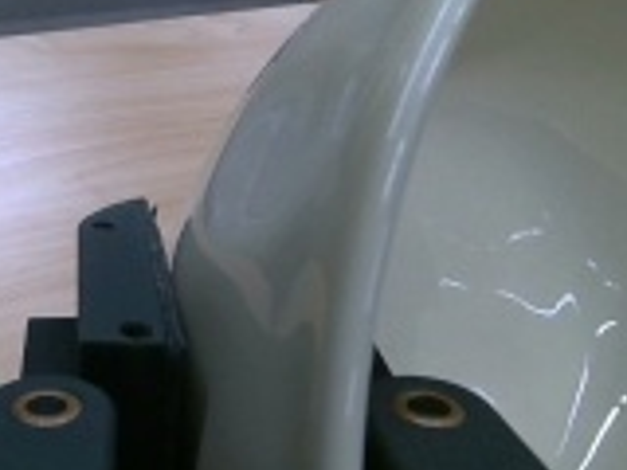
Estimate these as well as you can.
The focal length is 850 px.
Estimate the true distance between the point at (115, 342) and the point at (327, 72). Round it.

Estimated: 0.03 m.

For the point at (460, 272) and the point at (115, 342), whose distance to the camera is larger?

The point at (460, 272), by depth.

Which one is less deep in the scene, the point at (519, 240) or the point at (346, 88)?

The point at (346, 88).

